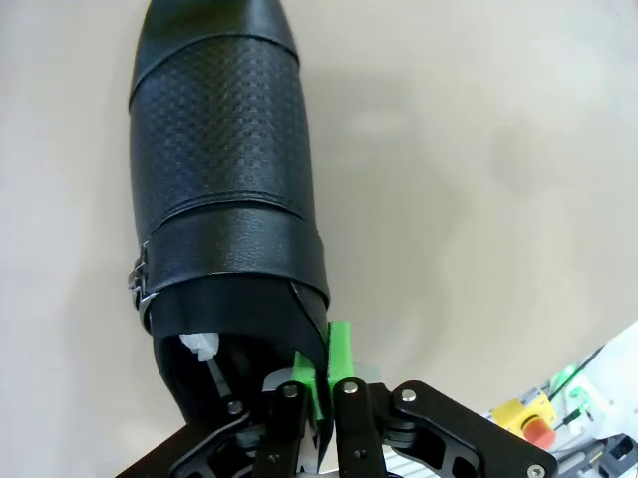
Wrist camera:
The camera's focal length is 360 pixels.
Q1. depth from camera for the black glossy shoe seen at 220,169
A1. 12 cm.

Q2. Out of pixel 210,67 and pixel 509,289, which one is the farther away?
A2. Pixel 509,289.

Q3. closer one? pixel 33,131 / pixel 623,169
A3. Pixel 33,131.

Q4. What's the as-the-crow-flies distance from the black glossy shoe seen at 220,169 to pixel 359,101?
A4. 10 cm.

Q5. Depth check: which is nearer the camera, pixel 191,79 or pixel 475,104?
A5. Pixel 191,79.

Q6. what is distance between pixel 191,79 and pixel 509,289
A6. 23 cm.

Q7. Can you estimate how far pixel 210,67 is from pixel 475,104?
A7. 15 cm.

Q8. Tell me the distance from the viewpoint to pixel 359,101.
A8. 18 cm.

